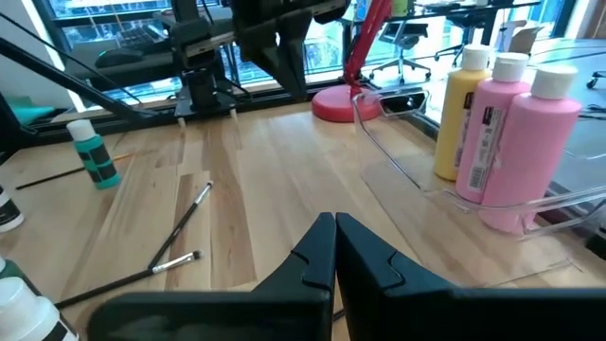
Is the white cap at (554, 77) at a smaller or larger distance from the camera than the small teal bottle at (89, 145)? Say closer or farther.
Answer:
closer
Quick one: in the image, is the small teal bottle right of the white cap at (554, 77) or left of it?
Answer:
left
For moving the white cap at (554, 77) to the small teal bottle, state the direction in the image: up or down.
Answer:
down
